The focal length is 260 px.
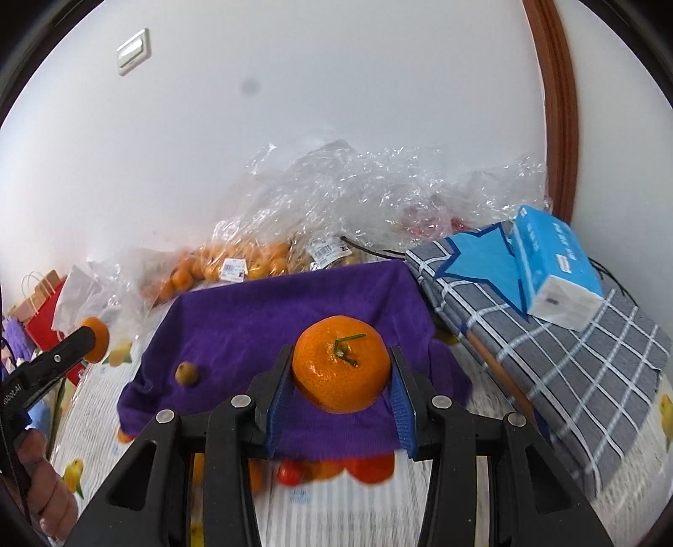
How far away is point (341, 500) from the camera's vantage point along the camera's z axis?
0.144m

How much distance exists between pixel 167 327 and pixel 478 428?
361 mm

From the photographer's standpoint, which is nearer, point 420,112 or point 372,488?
point 372,488

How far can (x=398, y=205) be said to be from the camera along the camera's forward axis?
39.0cm

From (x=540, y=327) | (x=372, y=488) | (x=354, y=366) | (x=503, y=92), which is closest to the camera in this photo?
(x=354, y=366)

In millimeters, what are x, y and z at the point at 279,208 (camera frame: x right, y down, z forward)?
(-102, -128, 408)

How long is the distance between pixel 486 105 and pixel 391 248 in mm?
335

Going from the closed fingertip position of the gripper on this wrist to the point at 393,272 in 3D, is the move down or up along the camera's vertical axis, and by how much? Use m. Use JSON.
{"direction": "up", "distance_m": 0.053}

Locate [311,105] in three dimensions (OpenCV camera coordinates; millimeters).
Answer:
(-48, -292, 344)

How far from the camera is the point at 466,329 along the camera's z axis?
216 millimetres

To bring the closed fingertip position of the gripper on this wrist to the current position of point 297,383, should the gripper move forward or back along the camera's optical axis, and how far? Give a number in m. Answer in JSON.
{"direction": "back", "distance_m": 0.032}

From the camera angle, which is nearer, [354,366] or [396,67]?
[354,366]

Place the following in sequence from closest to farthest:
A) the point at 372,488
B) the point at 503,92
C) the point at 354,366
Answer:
1. the point at 354,366
2. the point at 372,488
3. the point at 503,92

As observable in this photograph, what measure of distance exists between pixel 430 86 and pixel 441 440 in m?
0.472

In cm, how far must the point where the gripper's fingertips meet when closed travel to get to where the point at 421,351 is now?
10.7

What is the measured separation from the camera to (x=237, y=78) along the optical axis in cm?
30.3

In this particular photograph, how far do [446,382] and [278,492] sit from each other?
6.32 inches

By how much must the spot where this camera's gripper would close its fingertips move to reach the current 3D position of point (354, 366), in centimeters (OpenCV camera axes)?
(0.4, -0.7, -3.8)

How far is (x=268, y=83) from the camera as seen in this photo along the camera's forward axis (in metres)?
0.316

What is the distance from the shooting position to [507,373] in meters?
0.170

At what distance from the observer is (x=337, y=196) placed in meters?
0.389

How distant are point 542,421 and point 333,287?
265mm

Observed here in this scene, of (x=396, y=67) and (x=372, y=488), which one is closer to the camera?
(x=372, y=488)

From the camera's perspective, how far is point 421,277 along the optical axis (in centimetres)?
28.2

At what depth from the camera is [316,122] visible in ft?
1.187

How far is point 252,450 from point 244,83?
1.570 ft

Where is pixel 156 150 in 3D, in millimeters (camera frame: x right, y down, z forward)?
(-361, -266, 357)
